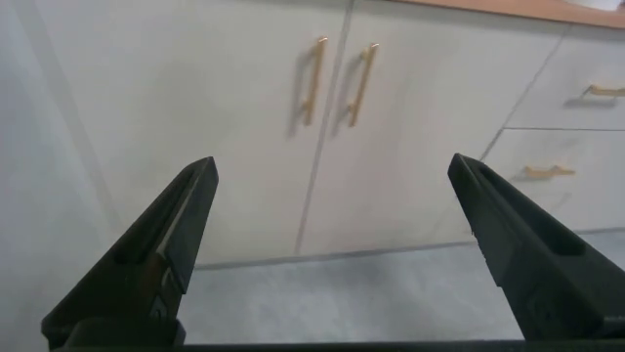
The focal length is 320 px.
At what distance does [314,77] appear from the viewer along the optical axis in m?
0.484

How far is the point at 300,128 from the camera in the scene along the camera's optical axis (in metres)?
0.551

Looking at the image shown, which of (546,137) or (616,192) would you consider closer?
(546,137)

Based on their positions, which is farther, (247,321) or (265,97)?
(247,321)

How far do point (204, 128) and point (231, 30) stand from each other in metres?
0.160

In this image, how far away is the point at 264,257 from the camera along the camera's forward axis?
2.648 ft

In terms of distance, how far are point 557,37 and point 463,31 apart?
205 millimetres

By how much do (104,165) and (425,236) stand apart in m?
0.830

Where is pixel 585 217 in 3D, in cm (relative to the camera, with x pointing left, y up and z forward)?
(-105.1, -14.4, 119.5)

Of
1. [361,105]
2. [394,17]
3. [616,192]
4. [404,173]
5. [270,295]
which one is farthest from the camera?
[616,192]

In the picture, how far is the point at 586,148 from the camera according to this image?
33.44 inches

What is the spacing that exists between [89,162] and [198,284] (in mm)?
471

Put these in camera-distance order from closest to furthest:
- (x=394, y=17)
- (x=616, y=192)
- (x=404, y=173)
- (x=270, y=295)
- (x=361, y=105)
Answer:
(x=394, y=17)
(x=361, y=105)
(x=404, y=173)
(x=270, y=295)
(x=616, y=192)

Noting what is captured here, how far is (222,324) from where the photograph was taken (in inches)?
31.41

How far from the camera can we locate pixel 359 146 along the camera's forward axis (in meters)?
0.619

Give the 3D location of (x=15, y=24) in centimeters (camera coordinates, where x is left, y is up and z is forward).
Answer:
(33.6, 17.6, 35.8)

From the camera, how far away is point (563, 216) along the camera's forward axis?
1132 millimetres

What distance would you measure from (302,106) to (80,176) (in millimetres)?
375

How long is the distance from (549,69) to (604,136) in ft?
1.319

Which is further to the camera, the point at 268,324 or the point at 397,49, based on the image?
the point at 268,324

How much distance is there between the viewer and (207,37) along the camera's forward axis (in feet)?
1.346

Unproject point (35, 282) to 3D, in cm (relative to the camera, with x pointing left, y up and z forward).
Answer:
(36.0, -13.4, 41.1)

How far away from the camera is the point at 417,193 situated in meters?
0.782
